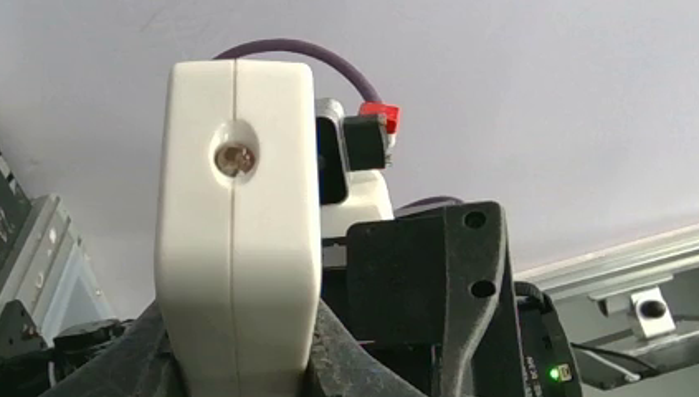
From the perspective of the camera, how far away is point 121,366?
0.310 ft

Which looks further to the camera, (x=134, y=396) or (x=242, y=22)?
(x=242, y=22)

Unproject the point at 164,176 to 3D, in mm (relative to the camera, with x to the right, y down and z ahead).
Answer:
(-22, -3, 85)

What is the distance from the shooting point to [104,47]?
704mm

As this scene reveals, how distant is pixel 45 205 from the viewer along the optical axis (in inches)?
29.84

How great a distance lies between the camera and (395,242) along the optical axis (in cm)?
28.0

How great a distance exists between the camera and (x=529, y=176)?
863 mm

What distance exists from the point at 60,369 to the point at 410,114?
0.452 meters

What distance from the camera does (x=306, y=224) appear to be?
0.084m

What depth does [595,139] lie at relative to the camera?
84.7cm

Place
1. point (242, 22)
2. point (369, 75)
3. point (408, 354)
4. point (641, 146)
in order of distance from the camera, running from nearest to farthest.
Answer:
point (408, 354) → point (242, 22) → point (369, 75) → point (641, 146)

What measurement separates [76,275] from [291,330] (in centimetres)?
77.0

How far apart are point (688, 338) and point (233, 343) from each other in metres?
0.875

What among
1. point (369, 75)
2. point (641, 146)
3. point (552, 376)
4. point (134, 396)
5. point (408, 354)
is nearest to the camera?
point (134, 396)

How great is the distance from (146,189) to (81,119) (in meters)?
0.109

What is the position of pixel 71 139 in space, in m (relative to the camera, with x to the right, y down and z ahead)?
(-0.304, -0.065, 0.751)

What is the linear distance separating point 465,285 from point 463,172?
2.000ft

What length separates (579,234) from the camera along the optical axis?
3.011 feet

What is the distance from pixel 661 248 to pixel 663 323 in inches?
3.54

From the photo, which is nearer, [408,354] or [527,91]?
[408,354]

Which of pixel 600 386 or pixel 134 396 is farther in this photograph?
pixel 600 386

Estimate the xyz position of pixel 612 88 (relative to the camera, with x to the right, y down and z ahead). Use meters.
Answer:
(0.279, -0.118, 0.813)

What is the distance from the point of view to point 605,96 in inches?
32.25
